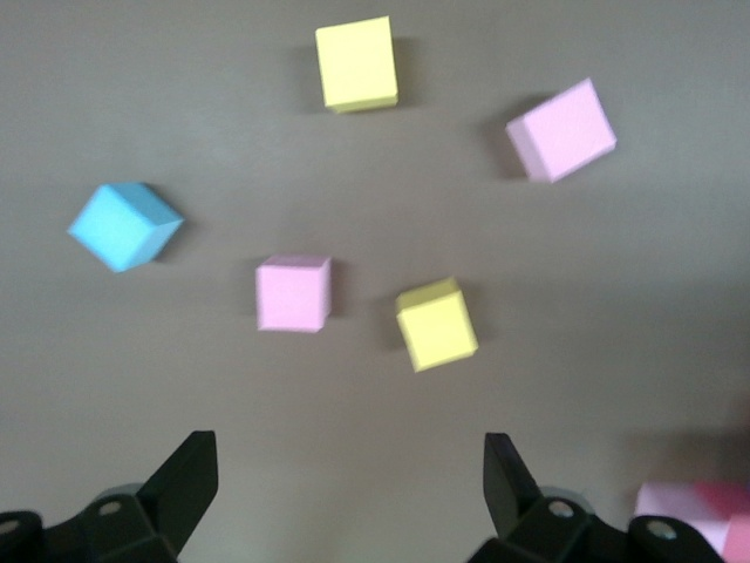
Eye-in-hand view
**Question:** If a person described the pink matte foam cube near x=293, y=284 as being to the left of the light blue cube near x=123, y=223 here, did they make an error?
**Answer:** Yes.

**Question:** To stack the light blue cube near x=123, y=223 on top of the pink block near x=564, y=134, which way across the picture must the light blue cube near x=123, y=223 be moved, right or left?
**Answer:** Right.

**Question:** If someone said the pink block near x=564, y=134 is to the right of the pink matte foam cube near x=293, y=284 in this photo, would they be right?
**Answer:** Yes.

